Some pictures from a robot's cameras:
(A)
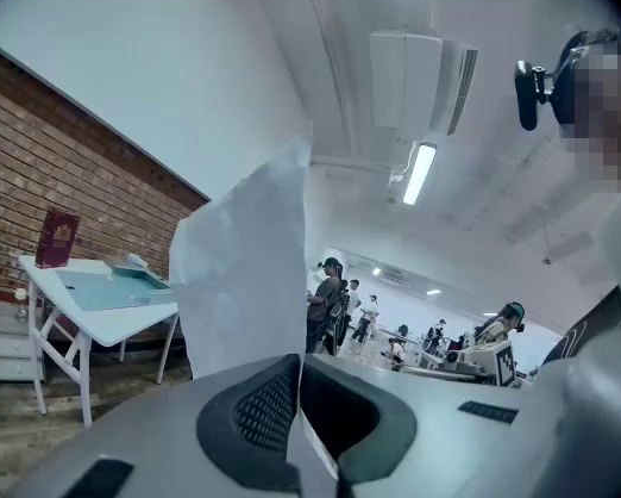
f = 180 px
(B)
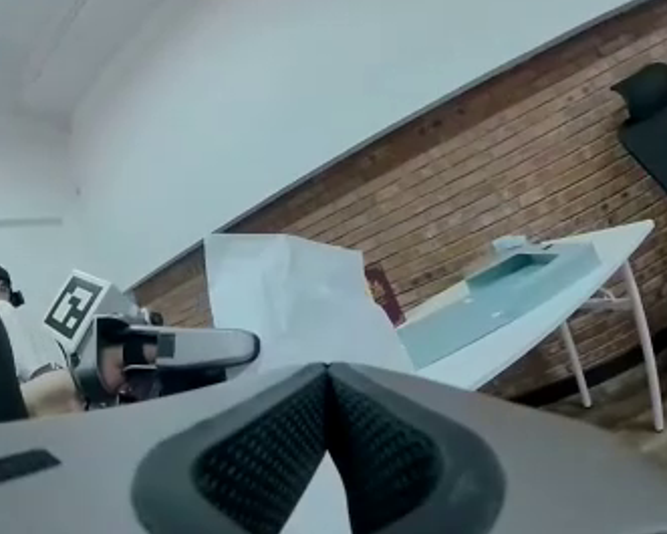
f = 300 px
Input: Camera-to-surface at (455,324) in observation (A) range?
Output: 4.33 meters
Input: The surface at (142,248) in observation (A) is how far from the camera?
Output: 0.95 meters
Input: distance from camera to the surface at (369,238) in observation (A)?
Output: 3.86 meters
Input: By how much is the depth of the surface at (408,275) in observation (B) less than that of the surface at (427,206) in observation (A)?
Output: 1.83 meters
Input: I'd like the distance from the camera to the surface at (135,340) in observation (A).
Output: 0.93 meters
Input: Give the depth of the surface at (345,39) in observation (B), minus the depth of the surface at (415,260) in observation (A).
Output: -2.45 meters
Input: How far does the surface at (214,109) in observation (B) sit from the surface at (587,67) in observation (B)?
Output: 1.79 meters
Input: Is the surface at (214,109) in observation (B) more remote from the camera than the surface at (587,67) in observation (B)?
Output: yes
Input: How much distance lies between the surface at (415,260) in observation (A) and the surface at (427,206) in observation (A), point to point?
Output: 1.11 meters
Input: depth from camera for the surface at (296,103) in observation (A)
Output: 1.84 meters
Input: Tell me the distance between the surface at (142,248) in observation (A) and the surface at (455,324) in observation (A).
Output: 6.81 meters
